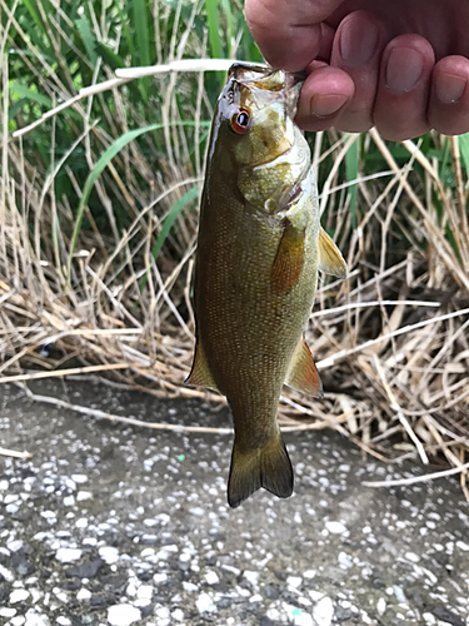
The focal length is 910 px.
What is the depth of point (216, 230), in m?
0.35
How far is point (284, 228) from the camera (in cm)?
35.3
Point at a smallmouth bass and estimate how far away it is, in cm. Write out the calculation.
Position in the image: (258, 271)
Opposite edges: (239, 503), (262, 68)
Size in the image = √((262 - 239)² + (503 - 68)²) = 436 px
Physical size ≈ 17.0 cm
Depth = focal length × physical size / size in the image = 910 × 17.0 / 436 = 35.5 cm
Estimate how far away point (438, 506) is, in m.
0.52
